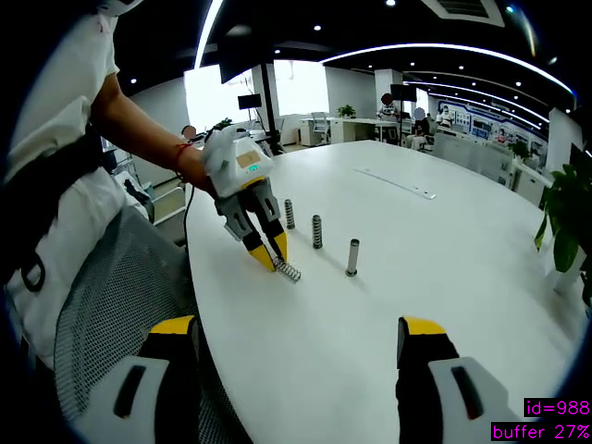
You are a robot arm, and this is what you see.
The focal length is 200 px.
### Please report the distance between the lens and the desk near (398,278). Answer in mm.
The desk near (398,278) sits about 252 millimeters away.

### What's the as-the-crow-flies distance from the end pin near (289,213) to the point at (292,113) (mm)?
Straight line: 5122 millimeters.

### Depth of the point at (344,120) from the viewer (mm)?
Depth: 3387 millimeters.

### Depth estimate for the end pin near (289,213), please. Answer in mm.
Roughly 362 millimeters.

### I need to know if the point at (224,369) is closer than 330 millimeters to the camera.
yes

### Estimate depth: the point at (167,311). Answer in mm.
Roughly 224 millimeters from the viewpoint.

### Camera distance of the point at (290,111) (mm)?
Roughly 4451 millimeters.

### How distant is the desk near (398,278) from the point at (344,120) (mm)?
I get 3926 millimeters.

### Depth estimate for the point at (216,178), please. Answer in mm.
It's about 208 millimeters away.

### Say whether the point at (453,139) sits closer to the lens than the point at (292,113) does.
yes

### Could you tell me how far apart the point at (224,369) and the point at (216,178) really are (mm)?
Around 221 millimeters.

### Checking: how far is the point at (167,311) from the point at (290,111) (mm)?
Approximately 5313 millimeters.

